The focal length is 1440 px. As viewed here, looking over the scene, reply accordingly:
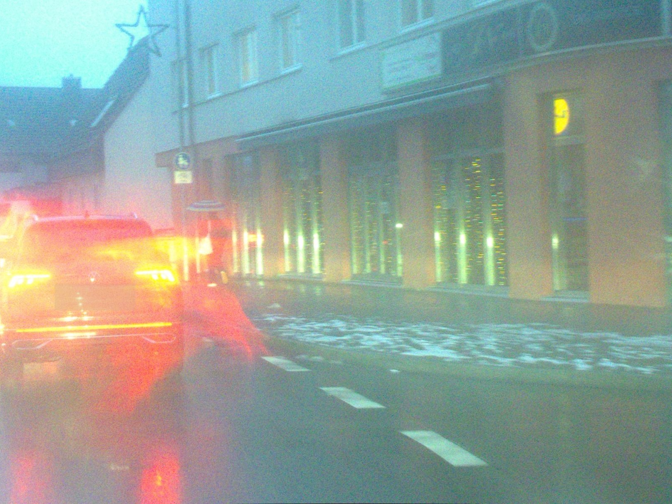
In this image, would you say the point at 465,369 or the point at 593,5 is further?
the point at 593,5

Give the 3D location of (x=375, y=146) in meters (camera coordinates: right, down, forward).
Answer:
(0.73, -1.94, 26.67)

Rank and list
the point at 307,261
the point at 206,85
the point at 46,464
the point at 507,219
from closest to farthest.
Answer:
the point at 46,464 < the point at 507,219 < the point at 307,261 < the point at 206,85

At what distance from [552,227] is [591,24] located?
2.91 m

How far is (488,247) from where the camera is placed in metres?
22.7

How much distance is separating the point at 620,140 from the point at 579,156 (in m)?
0.94

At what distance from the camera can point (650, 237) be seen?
18615 mm

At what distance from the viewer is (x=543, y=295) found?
20.5m

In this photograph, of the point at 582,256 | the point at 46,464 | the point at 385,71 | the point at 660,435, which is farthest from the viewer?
the point at 385,71

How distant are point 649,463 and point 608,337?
3.37 metres

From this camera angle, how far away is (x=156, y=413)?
13.3m

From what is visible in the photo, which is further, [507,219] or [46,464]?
[507,219]

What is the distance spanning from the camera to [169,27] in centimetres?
3347

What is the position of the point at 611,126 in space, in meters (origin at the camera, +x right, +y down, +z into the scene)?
(3.63, -1.65, 18.95)

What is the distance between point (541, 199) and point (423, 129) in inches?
172

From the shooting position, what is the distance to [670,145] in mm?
18453

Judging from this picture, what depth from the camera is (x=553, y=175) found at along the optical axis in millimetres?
20128

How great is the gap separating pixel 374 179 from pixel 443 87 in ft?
13.1

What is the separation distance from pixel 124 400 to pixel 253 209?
21196mm

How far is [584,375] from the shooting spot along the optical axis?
13.8 m

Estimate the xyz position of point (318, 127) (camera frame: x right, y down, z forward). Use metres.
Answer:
(-0.35, -2.48, 28.86)

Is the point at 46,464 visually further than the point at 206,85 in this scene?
No

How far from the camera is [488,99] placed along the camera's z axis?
21.5m
